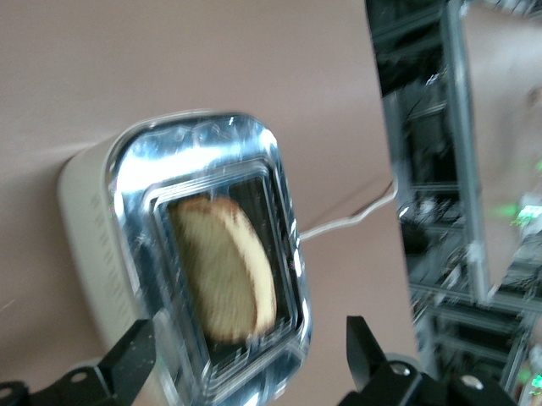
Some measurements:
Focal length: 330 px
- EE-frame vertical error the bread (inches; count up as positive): +0.4
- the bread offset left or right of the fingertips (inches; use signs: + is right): -0.9
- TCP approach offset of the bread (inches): 2.6
